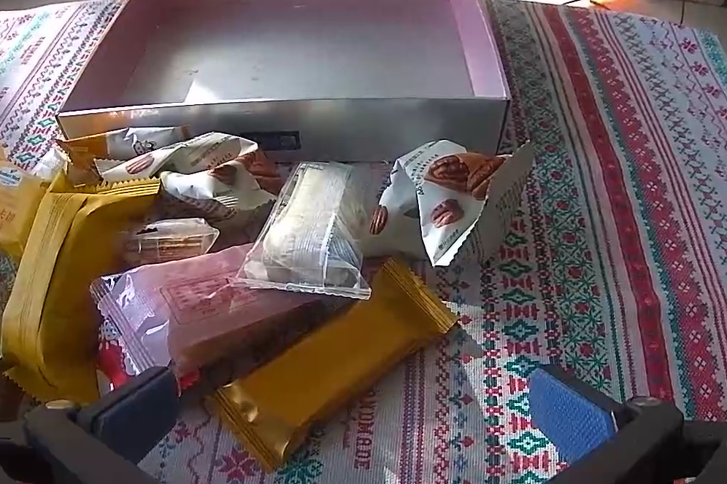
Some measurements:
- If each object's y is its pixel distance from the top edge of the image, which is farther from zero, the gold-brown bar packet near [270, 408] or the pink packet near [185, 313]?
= the gold-brown bar packet
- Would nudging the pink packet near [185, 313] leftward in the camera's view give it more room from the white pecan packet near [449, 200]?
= yes
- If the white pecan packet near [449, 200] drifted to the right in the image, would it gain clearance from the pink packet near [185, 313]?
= yes
